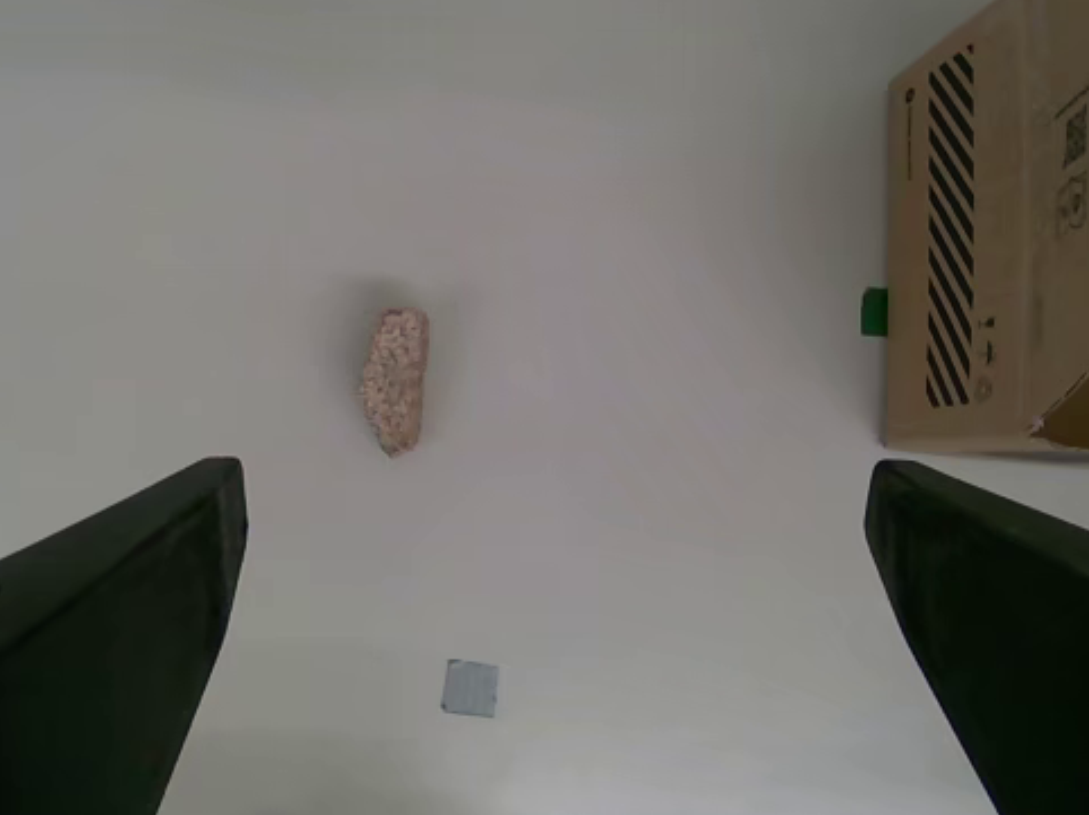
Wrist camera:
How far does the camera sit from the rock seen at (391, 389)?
about 41.0 centimeters
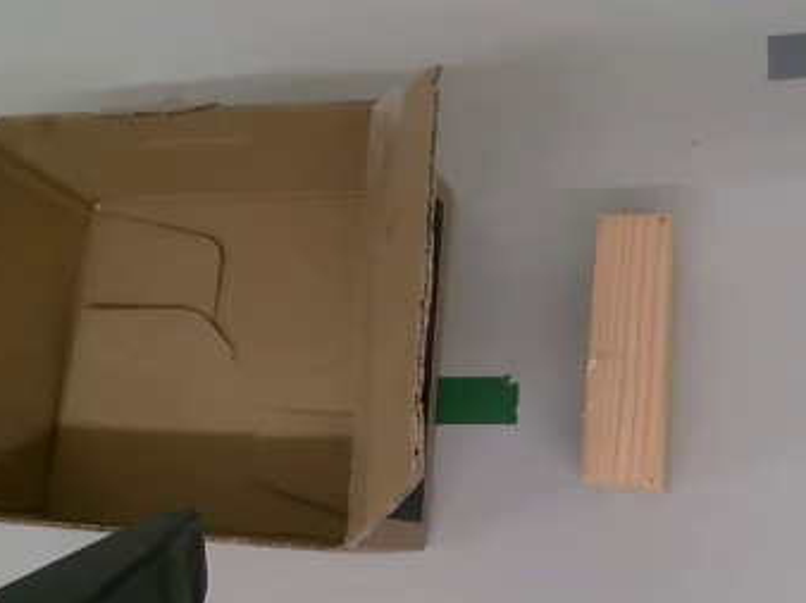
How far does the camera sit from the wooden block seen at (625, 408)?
about 41.2 centimeters
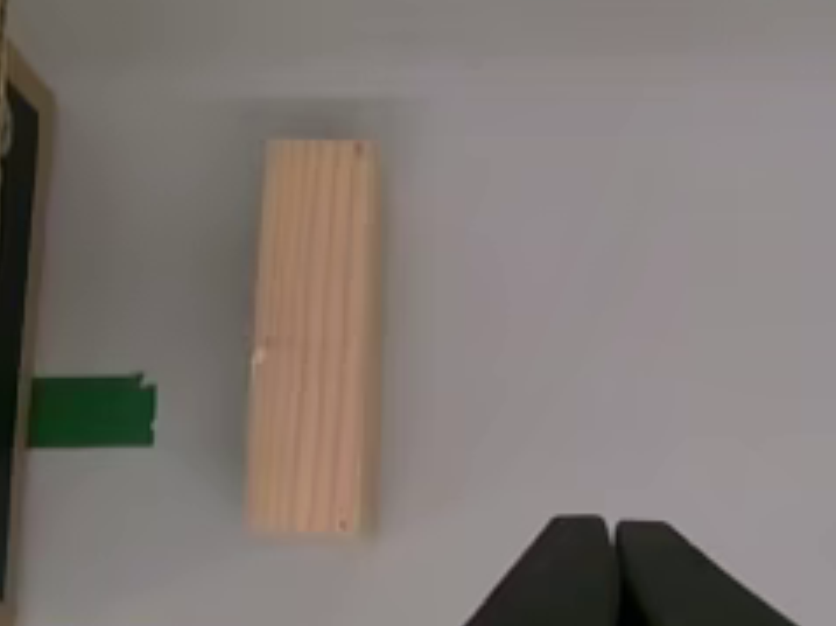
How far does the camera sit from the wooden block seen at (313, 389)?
about 41.8 centimeters
